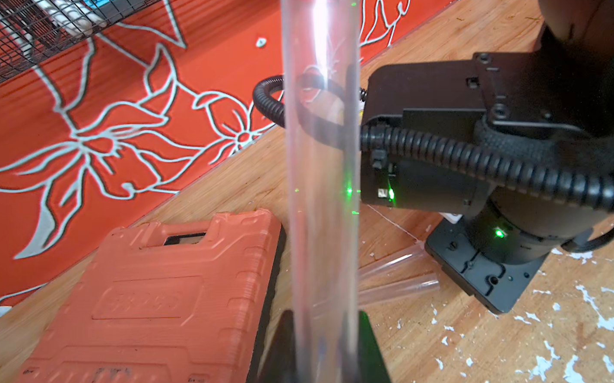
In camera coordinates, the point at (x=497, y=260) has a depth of 178 millimetres.
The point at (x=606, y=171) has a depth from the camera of 76 millimetres.
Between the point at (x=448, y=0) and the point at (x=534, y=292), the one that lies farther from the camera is the point at (x=448, y=0).
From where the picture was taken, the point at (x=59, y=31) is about 294 millimetres away.
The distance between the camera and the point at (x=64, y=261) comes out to 564 millimetres.
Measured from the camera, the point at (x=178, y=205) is 541 millimetres away.
